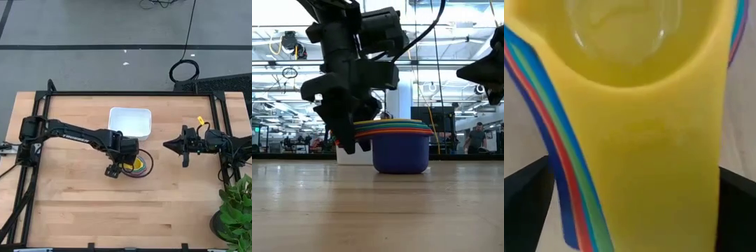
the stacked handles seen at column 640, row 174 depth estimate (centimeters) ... 7
